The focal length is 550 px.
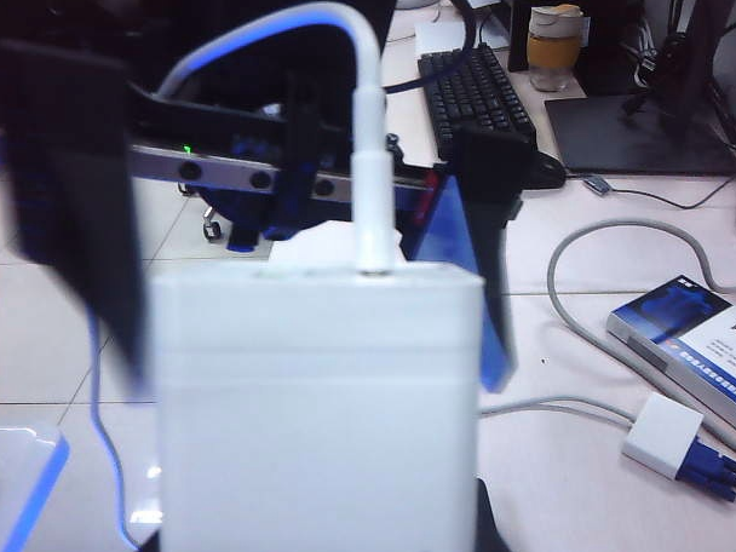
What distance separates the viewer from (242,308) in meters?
0.069

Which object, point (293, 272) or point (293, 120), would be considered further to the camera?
point (293, 120)

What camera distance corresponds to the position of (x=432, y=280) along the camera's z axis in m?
0.072

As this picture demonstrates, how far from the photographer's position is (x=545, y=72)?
937 millimetres

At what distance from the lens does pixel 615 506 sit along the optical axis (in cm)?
38.4

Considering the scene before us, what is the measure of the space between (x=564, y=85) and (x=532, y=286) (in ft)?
1.759

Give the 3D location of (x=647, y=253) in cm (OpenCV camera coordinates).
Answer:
(30.3, -2.4, 59.3)

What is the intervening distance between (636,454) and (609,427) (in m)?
0.031

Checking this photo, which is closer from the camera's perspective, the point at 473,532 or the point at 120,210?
the point at 473,532

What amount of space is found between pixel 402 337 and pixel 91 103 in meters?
0.102

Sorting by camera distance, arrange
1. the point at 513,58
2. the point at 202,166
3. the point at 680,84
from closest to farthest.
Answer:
the point at 202,166, the point at 680,84, the point at 513,58

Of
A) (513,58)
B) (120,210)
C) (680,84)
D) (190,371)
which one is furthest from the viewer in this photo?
(513,58)

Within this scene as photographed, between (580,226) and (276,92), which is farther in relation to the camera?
(580,226)

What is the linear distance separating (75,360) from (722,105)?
1.689m

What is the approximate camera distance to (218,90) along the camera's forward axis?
0.166m

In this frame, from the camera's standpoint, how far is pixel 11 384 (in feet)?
5.255

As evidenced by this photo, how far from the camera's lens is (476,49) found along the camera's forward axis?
102.8 centimetres

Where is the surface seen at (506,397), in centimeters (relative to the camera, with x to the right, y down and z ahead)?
(11.7, 10.3, 46.3)

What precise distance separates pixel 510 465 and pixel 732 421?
0.580 feet

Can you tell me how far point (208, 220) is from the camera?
7.045 ft

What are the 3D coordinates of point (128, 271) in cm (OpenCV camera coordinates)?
(-6.1, -0.1, 14.2)

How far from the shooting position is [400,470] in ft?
0.236

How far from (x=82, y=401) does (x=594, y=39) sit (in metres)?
1.509
